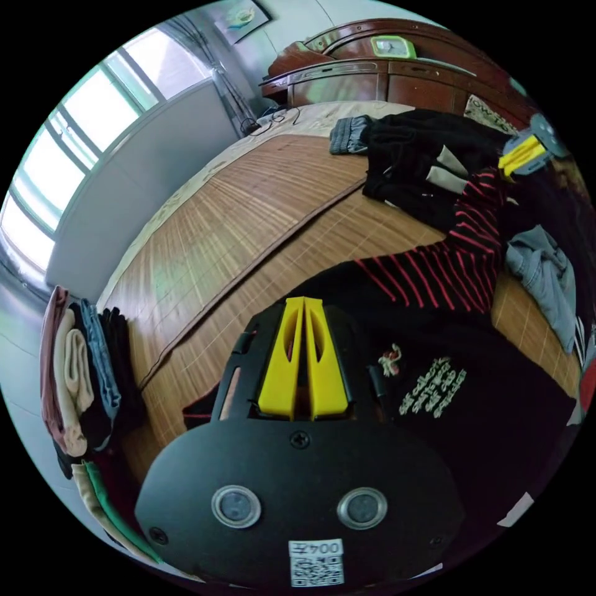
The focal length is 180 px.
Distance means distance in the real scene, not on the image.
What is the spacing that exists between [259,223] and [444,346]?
428mm

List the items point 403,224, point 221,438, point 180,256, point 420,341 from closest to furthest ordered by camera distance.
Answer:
point 221,438, point 420,341, point 403,224, point 180,256

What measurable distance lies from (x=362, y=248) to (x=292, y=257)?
0.127 m

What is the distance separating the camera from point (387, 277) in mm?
240

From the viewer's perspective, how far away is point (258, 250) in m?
0.342

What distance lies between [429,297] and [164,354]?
20.63 inches

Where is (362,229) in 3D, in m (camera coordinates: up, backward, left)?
(0.138, -0.298, -0.114)

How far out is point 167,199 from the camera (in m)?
0.801

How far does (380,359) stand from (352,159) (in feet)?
1.737

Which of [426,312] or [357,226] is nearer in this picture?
[426,312]

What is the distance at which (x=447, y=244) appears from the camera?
22.8 centimetres

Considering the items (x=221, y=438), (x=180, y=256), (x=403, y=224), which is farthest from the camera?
(x=180, y=256)

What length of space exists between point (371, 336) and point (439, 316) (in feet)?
0.338

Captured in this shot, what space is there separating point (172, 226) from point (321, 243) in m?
0.680

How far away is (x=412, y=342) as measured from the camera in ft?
0.671

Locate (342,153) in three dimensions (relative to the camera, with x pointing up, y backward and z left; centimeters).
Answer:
(47.0, -41.8, -13.0)

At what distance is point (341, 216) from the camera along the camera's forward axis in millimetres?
322

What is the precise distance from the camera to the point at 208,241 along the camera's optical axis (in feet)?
1.381

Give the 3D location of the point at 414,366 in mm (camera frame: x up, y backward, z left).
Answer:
(-83, -195, -150)

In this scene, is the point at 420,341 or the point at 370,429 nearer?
the point at 370,429

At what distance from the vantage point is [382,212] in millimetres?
300

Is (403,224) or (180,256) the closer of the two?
(403,224)

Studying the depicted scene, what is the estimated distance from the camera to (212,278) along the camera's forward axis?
35.7 centimetres
